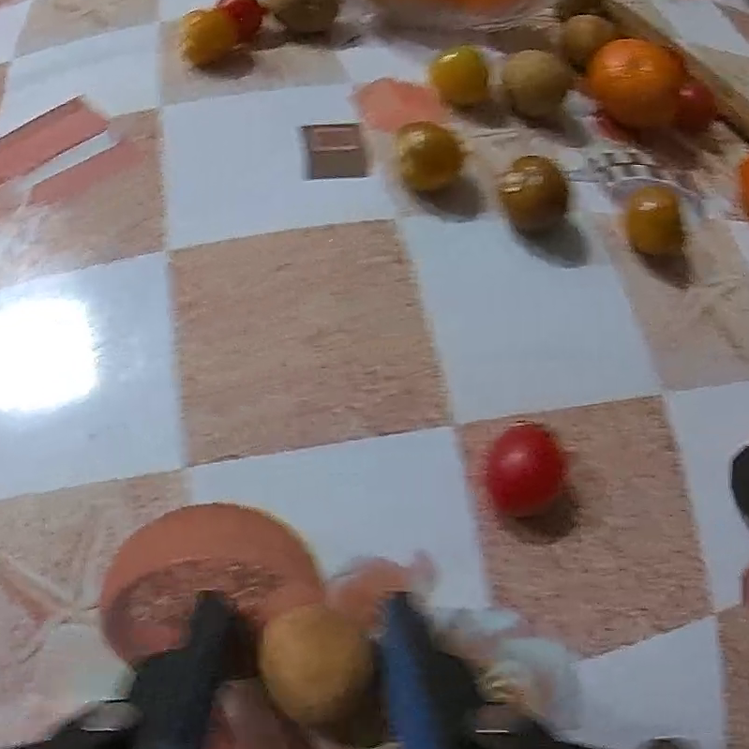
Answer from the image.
In the real world, how wide is the tan round fruit located at 311,654? Reply in plain English.
Answer:
About 2.3 centimetres, judging by the image.
Estimate how far from the lens the red tomato located at 525,459 is. Reply in plain English.
Answer:
Approximately 12.1 centimetres.
